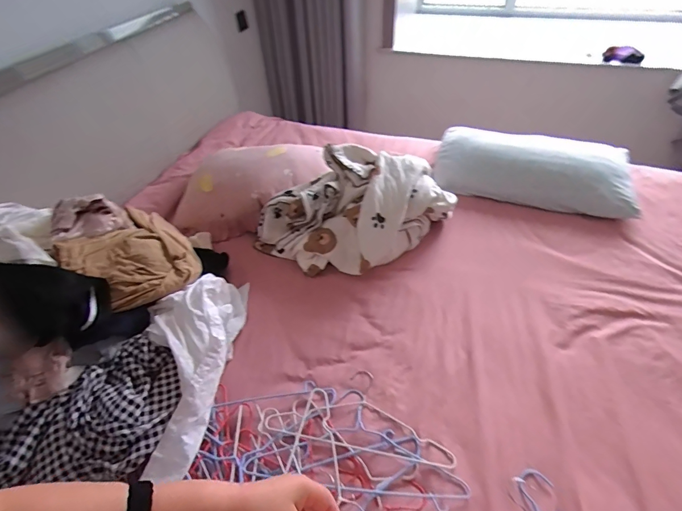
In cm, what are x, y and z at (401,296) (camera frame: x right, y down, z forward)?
(17.3, 11.7, 110.8)

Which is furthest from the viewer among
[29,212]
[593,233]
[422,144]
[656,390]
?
[422,144]

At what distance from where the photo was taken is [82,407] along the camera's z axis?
0.802 m

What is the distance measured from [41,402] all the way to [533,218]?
4.868ft

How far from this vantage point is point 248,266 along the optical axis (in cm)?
125.9

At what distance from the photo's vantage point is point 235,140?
1.781 metres

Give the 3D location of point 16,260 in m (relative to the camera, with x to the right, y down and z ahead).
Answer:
(-0.716, 0.012, 0.856)

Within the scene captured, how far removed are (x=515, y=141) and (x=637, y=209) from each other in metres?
0.461

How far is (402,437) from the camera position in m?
0.844

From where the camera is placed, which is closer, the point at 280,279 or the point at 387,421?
the point at 387,421

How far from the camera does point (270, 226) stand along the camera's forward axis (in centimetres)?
124.5

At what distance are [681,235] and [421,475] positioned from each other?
3.771 feet

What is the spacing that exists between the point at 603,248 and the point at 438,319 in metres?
0.606

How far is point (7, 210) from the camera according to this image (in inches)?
39.86

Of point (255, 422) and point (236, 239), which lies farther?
point (236, 239)

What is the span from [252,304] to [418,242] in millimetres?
548

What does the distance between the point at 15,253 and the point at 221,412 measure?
0.580m

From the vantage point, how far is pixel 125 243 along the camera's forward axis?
3.284 ft

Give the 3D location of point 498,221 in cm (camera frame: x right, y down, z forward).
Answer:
(54.8, -11.8, 135.1)

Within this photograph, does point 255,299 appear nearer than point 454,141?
Yes

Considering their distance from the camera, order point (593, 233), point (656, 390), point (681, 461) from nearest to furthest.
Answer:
point (681, 461), point (656, 390), point (593, 233)

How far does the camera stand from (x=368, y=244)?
1111 millimetres

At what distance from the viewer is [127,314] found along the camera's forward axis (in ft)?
3.040
